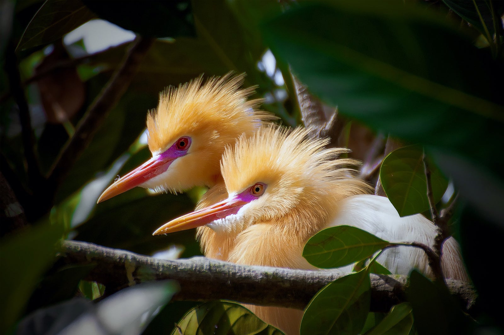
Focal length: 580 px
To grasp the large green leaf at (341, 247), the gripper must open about 0.8 in.
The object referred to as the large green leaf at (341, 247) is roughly 1.8 in long.
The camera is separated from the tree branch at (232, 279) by 11.4 in.
